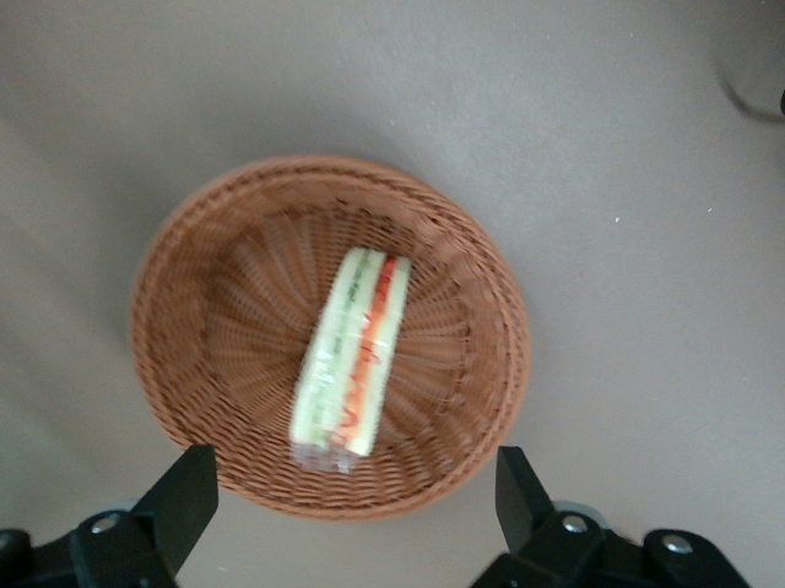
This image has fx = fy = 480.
Q1. sideways and vertical correction to aim the gripper at the round reddish-brown basket @ column 172, row 268, in inches? Digits only. Positive means right and down.
A1. [-5.8, -1.8]

Q2. From fingertips to the sandwich @ column 353, row 360, what's the distance, in inches? Digits only.
A2. 5.6

Q3. What is the projected distance from the fingertips to the round reddish-brown basket @ column 172, row 268 along the approach direction, in inches? Digits only.
A3. 7.4

